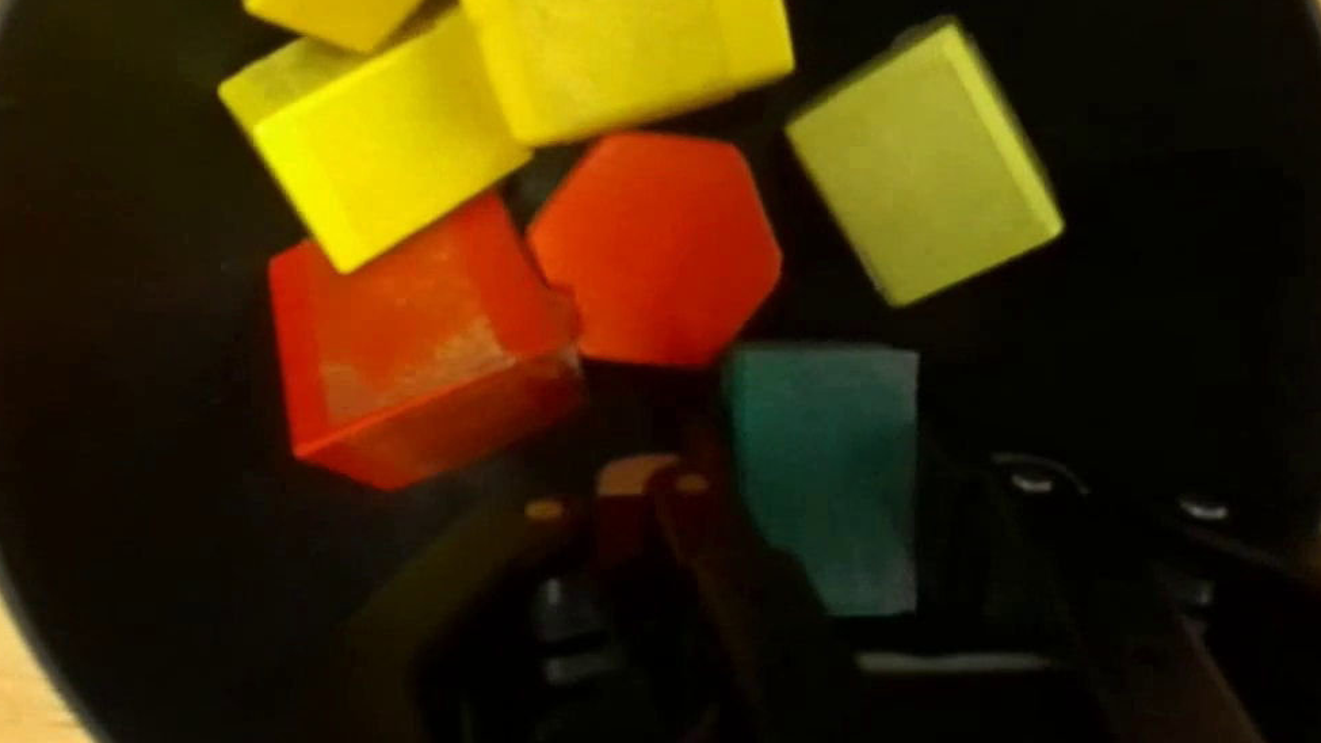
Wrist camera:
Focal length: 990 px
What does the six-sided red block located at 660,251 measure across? About 3.1 cm.
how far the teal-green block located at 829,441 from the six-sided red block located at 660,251 About 3.7 cm.
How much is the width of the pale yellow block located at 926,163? About 2.8 cm.
